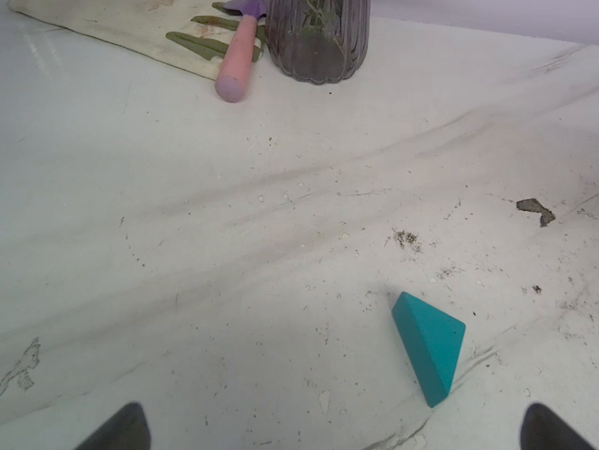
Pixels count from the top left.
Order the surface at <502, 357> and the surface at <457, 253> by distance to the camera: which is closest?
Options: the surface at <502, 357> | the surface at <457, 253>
the surface at <502, 357>

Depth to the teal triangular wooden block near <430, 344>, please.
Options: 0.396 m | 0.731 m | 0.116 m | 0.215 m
0.215 m

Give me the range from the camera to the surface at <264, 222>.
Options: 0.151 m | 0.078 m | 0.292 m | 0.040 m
0.292 m

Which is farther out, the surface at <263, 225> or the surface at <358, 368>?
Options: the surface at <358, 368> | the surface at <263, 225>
the surface at <263, 225>

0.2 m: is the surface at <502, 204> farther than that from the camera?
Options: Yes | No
Yes

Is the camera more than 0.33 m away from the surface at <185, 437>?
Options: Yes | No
No

